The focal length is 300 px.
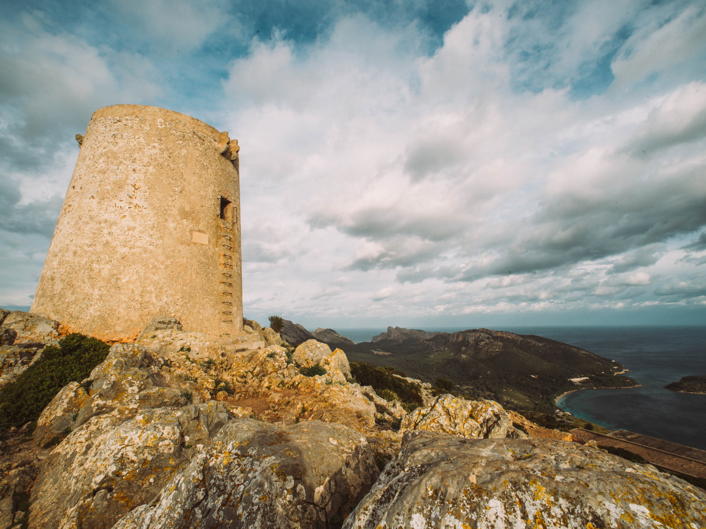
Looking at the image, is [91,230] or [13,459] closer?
[13,459]

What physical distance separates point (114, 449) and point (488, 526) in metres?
6.30

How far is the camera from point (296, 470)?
4.16m

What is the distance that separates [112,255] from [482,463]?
45.0ft

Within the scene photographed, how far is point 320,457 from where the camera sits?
4.56m

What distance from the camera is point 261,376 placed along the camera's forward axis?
1102 centimetres

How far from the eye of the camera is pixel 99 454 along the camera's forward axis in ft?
18.1

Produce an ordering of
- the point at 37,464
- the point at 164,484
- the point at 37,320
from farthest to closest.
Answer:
the point at 37,320 > the point at 37,464 > the point at 164,484

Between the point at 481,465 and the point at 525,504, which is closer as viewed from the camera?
the point at 525,504

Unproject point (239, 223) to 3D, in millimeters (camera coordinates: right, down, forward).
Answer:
(-5868, -2124, 15902)

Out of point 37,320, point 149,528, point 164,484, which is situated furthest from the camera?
point 37,320

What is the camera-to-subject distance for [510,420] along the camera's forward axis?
7.21 m

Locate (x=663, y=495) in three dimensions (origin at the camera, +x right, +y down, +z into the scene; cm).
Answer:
(261, 194, 237)

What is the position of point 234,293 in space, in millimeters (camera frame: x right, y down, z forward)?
(-5647, 1437, 14603)

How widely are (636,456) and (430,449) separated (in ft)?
121

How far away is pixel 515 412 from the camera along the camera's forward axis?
1022 inches

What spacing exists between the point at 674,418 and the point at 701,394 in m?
30.0

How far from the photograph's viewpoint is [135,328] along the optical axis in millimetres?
11475

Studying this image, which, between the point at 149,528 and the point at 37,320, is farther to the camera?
the point at 37,320

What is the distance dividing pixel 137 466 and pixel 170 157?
11.9 meters

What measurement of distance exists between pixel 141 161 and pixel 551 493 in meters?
15.7

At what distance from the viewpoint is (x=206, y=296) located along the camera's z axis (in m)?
13.3

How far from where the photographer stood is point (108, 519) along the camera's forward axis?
4807 mm
